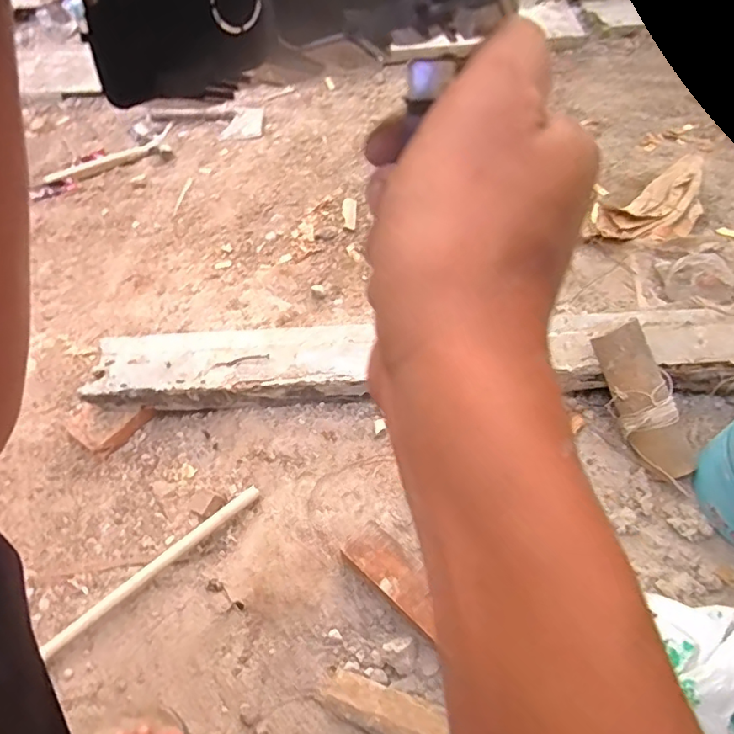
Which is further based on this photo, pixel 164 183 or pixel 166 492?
pixel 164 183

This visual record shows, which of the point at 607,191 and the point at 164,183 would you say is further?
the point at 164,183

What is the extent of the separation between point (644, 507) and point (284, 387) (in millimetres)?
474

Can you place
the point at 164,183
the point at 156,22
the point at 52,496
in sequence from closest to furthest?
the point at 156,22, the point at 52,496, the point at 164,183

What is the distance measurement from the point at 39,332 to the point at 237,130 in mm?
691

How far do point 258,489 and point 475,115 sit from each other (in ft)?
2.066

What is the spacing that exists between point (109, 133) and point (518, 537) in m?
1.637

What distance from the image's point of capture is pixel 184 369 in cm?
76.0

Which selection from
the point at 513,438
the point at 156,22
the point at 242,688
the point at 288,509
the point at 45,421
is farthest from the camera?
the point at 45,421

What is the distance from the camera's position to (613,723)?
0.105 meters

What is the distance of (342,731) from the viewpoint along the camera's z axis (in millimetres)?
550

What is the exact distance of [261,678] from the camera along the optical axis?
1.904 feet

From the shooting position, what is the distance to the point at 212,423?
0.783m

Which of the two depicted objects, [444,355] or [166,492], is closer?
[444,355]

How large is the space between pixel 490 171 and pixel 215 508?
635mm

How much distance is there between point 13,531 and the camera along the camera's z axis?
72.6cm

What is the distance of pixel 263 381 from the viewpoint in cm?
73.6

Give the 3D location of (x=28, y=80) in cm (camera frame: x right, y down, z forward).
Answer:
(-98.6, -83.4, 158.3)

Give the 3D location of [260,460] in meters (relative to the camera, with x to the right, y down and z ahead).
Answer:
(-0.141, 0.123, 0.721)

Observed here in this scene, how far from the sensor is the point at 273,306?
3.015 ft

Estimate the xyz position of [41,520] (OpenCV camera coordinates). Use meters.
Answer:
(-0.438, 0.207, 0.733)

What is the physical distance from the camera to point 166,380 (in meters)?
0.750

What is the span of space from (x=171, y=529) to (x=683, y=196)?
3.259ft
